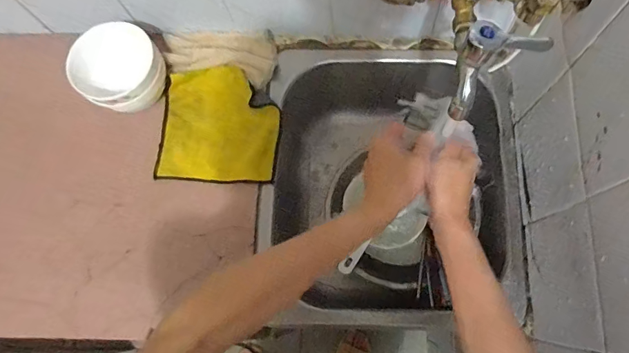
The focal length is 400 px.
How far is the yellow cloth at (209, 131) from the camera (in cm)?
58.5
